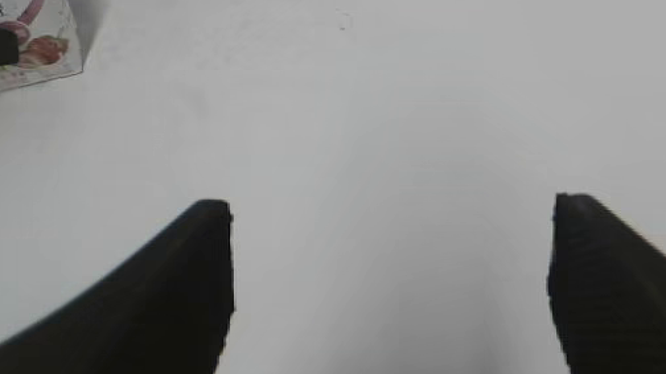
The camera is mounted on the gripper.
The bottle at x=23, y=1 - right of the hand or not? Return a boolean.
false
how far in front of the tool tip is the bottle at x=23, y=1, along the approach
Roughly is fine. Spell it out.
thirty-one centimetres
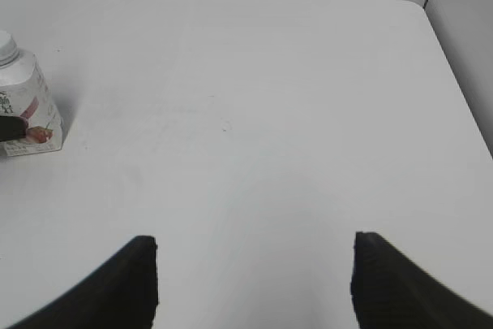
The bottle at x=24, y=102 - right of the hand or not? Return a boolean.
false
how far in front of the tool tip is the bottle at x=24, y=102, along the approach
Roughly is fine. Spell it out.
thirty-one centimetres
